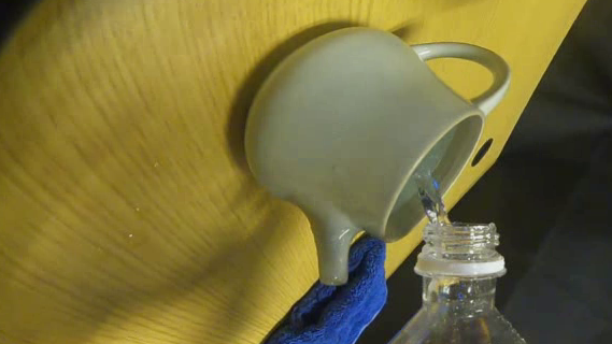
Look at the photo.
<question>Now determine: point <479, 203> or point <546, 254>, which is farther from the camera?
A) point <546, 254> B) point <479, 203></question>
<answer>B</answer>
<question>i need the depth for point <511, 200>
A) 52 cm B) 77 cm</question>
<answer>A</answer>
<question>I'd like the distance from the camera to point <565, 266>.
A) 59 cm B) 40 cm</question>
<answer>B</answer>
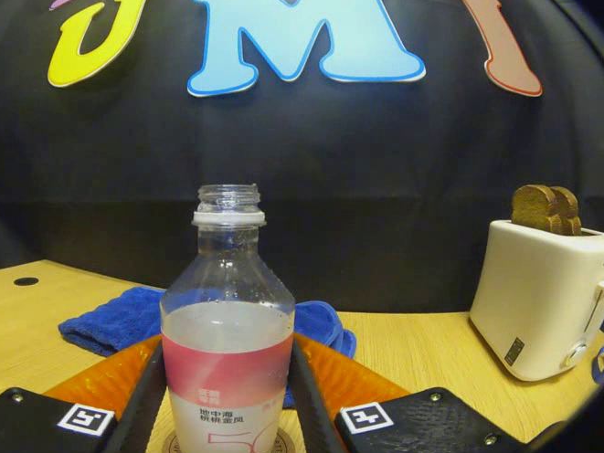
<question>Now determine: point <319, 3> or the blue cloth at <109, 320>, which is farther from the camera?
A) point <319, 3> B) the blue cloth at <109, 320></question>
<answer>A</answer>
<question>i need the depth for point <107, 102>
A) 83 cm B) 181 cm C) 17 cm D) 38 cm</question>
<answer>D</answer>
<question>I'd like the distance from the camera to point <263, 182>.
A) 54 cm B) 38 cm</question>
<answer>B</answer>
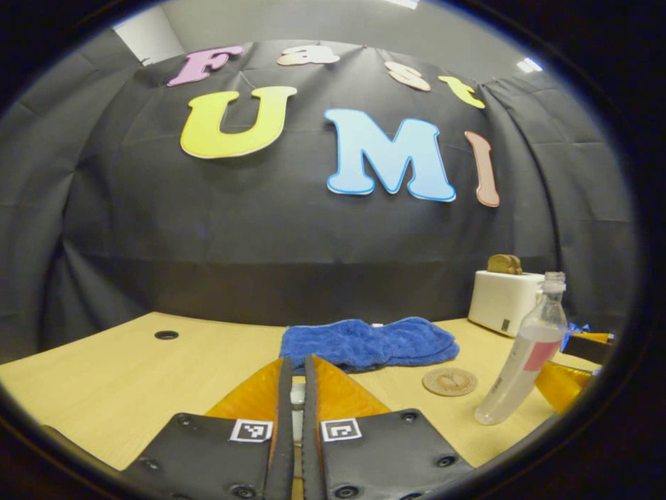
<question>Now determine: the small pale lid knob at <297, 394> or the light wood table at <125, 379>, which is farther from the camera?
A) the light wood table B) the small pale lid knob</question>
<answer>A</answer>
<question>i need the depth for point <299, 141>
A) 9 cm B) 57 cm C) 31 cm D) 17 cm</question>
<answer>B</answer>
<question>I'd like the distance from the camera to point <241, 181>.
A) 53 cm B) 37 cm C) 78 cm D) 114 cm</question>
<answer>A</answer>
